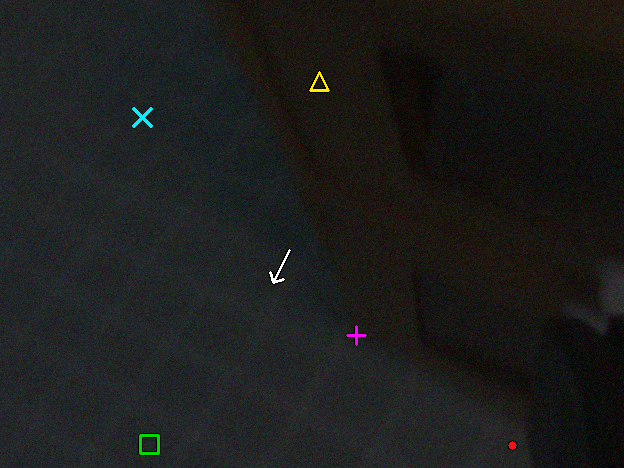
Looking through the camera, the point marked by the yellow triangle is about 0.283m away.
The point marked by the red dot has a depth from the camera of 0.450m.
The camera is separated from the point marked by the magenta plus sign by 0.502m.
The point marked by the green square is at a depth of 0.499m.
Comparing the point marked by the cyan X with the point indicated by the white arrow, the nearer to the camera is the point indicated by the white arrow.
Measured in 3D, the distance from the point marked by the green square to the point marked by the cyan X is 0.252m.
